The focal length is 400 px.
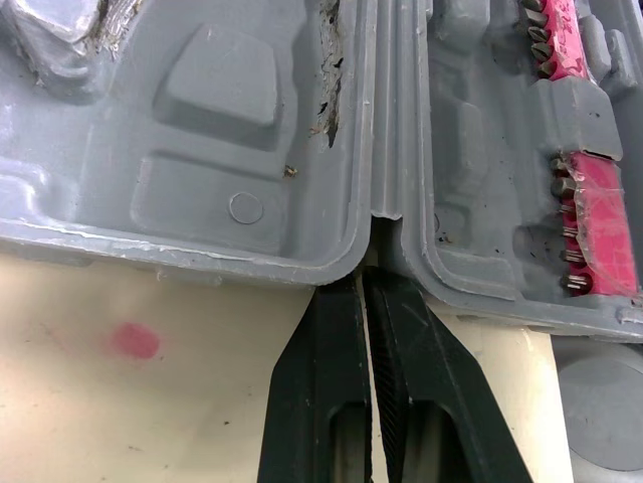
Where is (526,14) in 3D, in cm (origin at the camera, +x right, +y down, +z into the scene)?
(7.4, -8.5, 14.2)

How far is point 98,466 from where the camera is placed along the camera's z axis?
8.4 cm

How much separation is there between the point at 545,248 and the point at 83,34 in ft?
0.440

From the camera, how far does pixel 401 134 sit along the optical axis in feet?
0.293

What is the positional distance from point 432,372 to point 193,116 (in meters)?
0.077

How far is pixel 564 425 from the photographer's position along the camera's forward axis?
4.94 inches

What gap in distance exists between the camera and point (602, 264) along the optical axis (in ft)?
0.374

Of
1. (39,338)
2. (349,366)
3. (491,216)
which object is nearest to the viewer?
(349,366)

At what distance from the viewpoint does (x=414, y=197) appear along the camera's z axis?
0.086m

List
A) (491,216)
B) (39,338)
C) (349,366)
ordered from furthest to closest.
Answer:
1. (491,216)
2. (39,338)
3. (349,366)

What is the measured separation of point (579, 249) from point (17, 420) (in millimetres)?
150

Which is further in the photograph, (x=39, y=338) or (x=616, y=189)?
(x=616, y=189)

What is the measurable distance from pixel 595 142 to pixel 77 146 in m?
0.147

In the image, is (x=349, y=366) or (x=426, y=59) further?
(x=426, y=59)

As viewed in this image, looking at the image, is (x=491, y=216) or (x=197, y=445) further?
(x=491, y=216)

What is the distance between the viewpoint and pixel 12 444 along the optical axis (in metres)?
0.080

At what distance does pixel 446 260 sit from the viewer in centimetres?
9.1

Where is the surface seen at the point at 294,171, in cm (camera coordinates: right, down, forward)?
(-0.8, -1.9, 10.2)

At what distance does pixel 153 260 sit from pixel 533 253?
0.357 ft

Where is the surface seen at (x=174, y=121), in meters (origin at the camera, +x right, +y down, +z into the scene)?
(-0.036, -0.030, 0.094)

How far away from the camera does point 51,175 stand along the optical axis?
0.261ft

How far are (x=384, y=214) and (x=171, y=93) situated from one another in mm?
58

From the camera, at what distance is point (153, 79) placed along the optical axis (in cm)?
9.4
